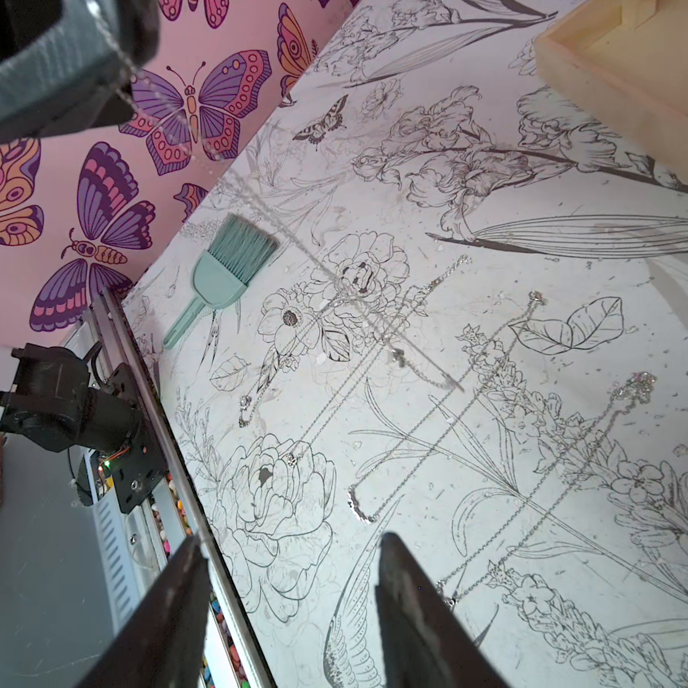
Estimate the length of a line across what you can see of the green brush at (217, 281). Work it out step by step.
Real span ≈ 16.2 cm
Edges: (184, 333), (255, 226)
Span in the image = √((255 − 184)² + (333 − 226)²) = 128 px
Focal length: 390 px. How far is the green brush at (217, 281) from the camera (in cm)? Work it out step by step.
Distance = focal length × real span ÷ span in the image = 390 × 16.2 ÷ 128 = 49.4 cm
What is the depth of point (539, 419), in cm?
25.5
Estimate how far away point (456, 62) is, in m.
0.436
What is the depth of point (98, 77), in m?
0.084
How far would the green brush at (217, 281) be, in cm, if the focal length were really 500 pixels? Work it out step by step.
Distance = focal length × real span ÷ span in the image = 500 × 16.2 ÷ 128 = 63.3 cm
